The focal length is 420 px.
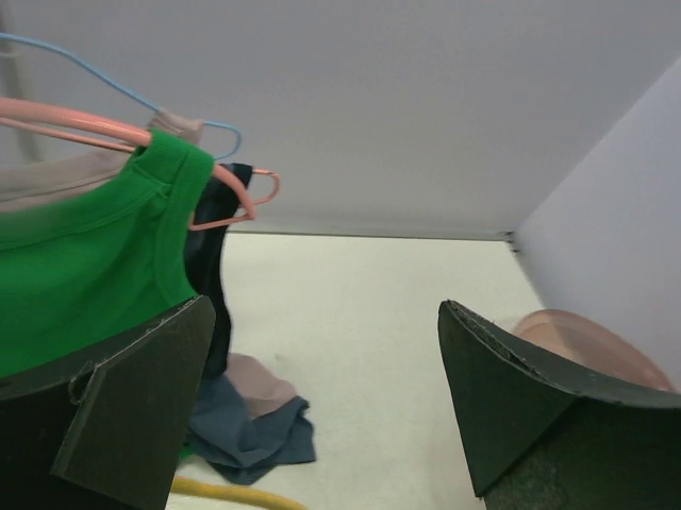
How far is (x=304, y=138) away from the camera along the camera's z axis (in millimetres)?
710

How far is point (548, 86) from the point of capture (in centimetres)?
71.3

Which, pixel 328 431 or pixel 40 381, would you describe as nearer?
pixel 40 381

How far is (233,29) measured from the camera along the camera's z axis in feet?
1.78

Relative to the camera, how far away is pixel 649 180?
2.530 ft

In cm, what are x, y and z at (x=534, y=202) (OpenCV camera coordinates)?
(46.8, -13.7, 99.1)

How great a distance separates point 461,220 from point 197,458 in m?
0.75

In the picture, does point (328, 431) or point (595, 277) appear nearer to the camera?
point (328, 431)

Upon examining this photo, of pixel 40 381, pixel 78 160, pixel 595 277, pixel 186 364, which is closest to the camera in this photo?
pixel 40 381

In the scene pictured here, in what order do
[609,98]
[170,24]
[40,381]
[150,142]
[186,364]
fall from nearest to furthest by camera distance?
[40,381] < [186,364] < [150,142] < [170,24] < [609,98]

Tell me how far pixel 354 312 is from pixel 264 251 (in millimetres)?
204

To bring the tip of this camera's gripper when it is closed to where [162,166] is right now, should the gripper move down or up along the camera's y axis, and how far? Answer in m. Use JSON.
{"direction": "up", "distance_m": 0.076}

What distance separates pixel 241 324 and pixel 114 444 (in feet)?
2.00

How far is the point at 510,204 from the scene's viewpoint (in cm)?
98.1

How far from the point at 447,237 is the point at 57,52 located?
80.1 cm

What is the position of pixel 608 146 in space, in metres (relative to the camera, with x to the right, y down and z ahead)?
(0.551, -0.232, 0.844)

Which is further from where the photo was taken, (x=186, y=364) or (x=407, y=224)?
(x=407, y=224)

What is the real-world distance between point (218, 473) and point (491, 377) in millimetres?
543

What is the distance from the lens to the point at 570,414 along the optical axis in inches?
2.51

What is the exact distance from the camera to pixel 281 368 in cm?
65.6

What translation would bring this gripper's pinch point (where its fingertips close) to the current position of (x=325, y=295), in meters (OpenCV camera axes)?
(-0.019, 0.049, 0.619)

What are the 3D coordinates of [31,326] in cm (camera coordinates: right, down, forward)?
(-21.6, 4.7, 29.2)

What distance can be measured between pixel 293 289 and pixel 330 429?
251mm

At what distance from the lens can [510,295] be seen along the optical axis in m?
0.93

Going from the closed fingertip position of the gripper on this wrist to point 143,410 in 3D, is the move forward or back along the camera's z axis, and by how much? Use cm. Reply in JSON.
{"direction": "back", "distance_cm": 5.2}

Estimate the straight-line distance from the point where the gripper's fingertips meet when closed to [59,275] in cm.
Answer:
20.9

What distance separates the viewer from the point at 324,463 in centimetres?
58.8
